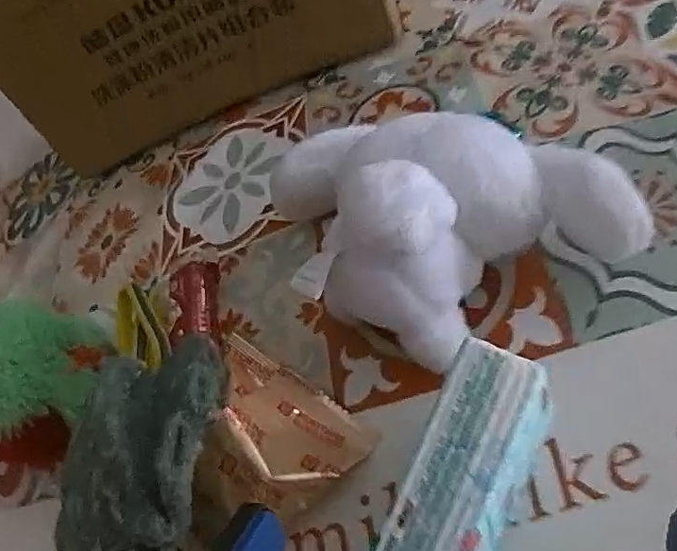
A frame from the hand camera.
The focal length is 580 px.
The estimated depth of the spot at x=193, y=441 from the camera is 15.9 centimeters.
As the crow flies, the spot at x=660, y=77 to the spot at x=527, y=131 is 7.5 centimeters.
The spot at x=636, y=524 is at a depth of 15.2 centimeters.
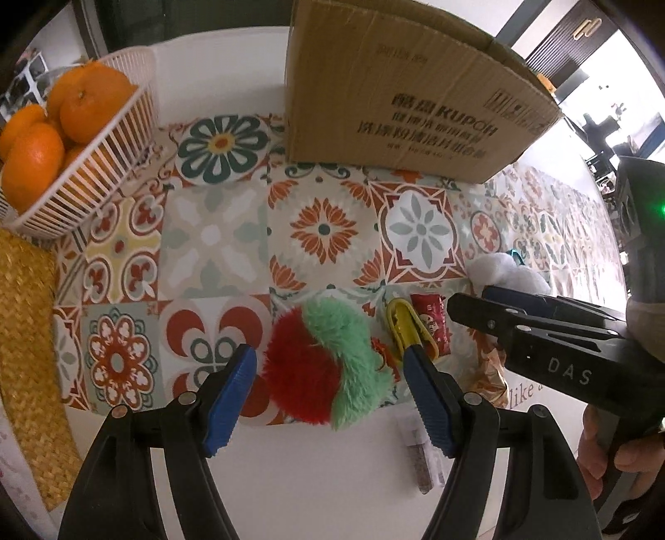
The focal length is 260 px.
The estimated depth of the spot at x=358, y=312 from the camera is 19.6 centimeters.
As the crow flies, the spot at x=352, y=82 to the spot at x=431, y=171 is 14.0 centimeters.
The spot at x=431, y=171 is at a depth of 23.0 centimeters.
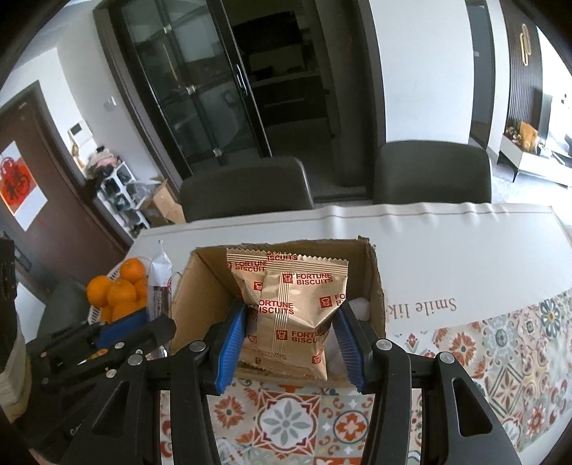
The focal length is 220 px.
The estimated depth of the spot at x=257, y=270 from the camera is 11.3 centimeters.
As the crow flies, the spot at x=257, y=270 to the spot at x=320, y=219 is 38.5 centimeters.
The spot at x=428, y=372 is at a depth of 6.2 centimeters.
